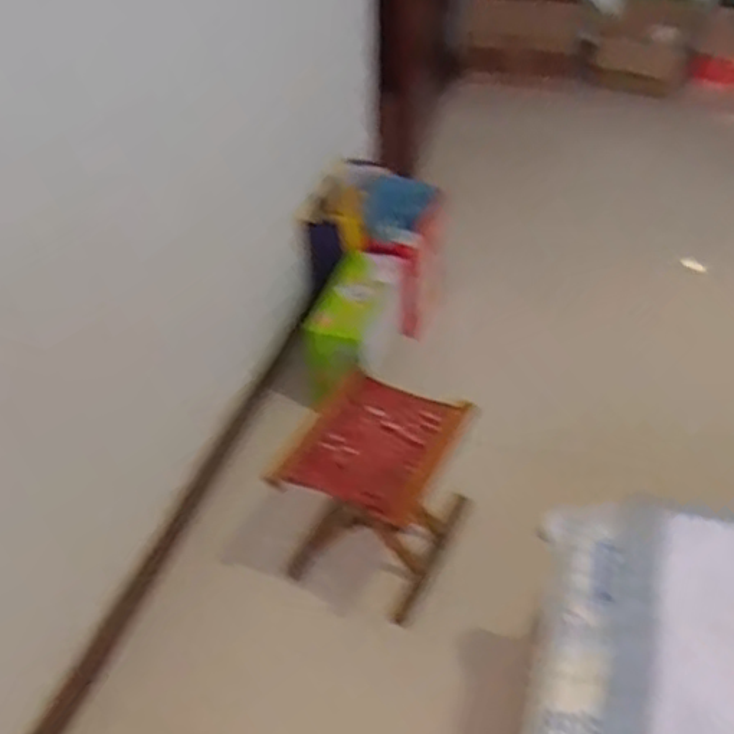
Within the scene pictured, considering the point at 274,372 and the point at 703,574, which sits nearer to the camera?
the point at 703,574

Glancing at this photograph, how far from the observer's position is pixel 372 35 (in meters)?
2.421

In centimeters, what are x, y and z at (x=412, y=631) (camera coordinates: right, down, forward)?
(8.6, 50.1, 158.4)

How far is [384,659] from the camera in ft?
5.182

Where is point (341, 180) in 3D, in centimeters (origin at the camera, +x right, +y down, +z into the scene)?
(-6.5, -47.5, 214.4)

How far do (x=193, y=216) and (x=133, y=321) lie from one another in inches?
7.52

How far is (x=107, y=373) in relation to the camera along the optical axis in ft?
4.393

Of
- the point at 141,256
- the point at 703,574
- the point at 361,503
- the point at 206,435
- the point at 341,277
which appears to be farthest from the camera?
the point at 341,277

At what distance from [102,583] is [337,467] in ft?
1.552

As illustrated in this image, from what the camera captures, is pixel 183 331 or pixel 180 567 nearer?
pixel 183 331

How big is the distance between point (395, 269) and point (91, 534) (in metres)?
0.948

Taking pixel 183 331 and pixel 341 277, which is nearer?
pixel 183 331

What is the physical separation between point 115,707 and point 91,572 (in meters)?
0.326

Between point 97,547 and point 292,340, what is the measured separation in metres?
0.800

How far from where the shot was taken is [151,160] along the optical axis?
114.4cm

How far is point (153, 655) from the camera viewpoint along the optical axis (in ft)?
5.354

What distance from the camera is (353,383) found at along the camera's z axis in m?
1.599

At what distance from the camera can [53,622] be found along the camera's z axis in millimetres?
1373

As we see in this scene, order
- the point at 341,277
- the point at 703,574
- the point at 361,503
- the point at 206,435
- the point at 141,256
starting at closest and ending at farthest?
the point at 703,574, the point at 141,256, the point at 361,503, the point at 206,435, the point at 341,277

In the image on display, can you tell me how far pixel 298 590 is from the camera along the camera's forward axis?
5.460 ft

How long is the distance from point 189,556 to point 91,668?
0.978ft

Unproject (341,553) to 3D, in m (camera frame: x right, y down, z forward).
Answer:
(-0.051, 0.374, 1.673)

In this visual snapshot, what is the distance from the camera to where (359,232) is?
215.7 cm
